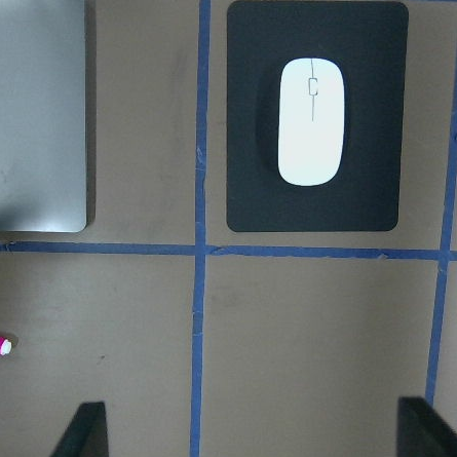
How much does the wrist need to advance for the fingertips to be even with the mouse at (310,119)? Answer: 0.28 m
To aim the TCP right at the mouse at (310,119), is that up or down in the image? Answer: Up
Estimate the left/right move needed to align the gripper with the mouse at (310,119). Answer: 0.07 m right
